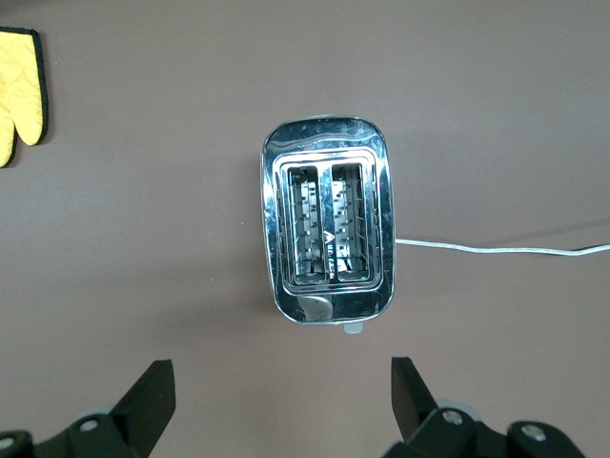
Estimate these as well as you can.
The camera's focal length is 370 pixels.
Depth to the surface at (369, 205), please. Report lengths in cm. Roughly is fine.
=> 44 cm.
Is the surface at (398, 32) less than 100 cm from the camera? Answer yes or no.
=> Yes.
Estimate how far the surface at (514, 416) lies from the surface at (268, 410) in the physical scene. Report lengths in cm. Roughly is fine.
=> 43 cm.
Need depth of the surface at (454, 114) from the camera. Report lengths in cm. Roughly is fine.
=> 59 cm.
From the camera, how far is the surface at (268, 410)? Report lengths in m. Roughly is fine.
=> 0.65 m.
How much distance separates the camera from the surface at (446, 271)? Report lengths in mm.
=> 616 mm.
